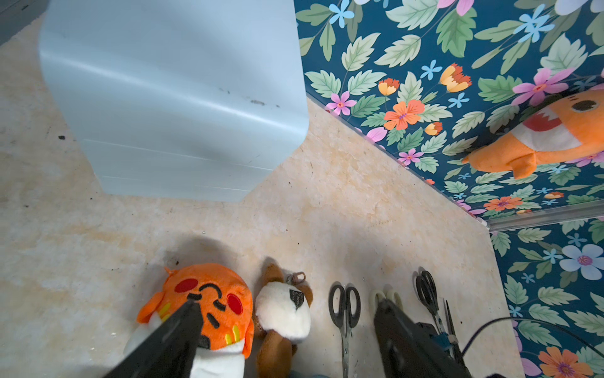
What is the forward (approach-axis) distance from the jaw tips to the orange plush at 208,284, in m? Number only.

0.069

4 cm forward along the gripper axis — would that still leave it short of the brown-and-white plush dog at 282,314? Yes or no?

yes

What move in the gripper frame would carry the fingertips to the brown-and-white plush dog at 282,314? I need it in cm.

left: 1.1, down: 12.3 and forward: 8.3

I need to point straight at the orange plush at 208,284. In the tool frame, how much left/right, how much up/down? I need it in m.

left: 0.074 and down: 0.065

